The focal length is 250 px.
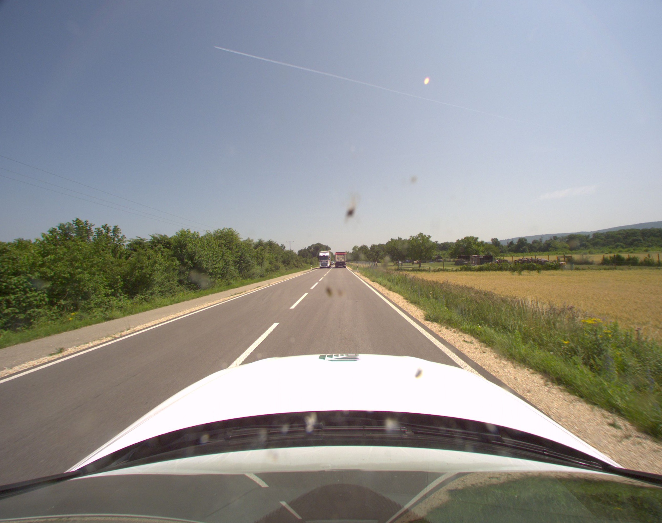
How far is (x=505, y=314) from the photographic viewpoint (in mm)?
5910

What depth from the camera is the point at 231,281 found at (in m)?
20.6

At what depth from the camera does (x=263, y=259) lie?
102 ft

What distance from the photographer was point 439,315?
21.1ft

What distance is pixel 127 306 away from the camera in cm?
993

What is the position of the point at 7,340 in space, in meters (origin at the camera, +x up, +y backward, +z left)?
(-2.04, -6.35, 8.43)

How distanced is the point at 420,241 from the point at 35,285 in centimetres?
6567

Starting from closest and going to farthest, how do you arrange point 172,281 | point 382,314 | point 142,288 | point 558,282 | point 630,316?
point 382,314, point 630,316, point 142,288, point 172,281, point 558,282

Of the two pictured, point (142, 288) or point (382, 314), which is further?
point (142, 288)

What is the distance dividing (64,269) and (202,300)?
17.9ft

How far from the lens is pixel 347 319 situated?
21.1 ft

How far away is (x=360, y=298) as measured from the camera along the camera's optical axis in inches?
391

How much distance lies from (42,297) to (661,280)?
32.3m

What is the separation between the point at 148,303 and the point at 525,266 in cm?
3810

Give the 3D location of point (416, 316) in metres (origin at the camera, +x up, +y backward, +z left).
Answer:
(-1.57, -7.04, -2.30)

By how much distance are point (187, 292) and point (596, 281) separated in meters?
27.9

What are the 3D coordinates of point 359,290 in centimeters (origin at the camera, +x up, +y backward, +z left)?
(-156, -1281, -122)

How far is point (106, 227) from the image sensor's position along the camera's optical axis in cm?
1684

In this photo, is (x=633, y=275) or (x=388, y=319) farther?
(x=633, y=275)

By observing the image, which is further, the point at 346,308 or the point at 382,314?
the point at 346,308

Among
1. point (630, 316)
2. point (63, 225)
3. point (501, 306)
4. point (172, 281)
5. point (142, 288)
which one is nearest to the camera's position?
point (501, 306)

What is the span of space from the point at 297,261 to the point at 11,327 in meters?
50.9

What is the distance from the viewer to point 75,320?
8.12 meters
